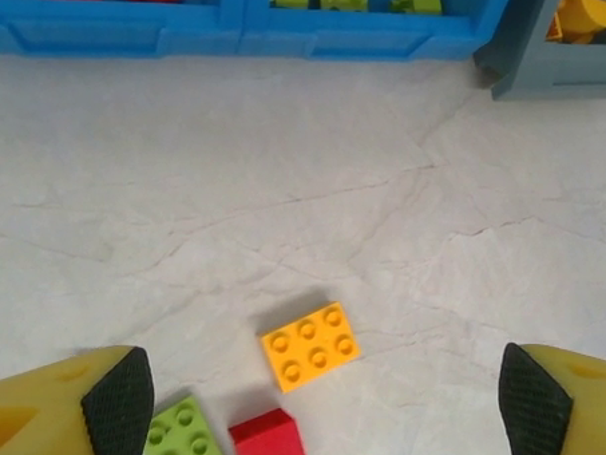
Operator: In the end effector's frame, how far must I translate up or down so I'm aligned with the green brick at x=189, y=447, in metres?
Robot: Down: 0.164 metres
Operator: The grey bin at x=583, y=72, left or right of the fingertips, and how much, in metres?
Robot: Right: 0.172 metres
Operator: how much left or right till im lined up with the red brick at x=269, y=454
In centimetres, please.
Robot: Left: 2.6 centimetres
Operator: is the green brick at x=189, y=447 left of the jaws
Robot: Yes
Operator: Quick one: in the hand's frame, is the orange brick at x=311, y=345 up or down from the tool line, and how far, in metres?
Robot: Down: 0.134 metres
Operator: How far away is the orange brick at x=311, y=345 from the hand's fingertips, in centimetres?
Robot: 19.8 centimetres
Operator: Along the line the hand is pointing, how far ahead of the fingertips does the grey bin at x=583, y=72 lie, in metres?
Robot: 0.268 metres
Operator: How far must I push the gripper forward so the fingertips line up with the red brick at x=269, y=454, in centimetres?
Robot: 10.0 centimetres
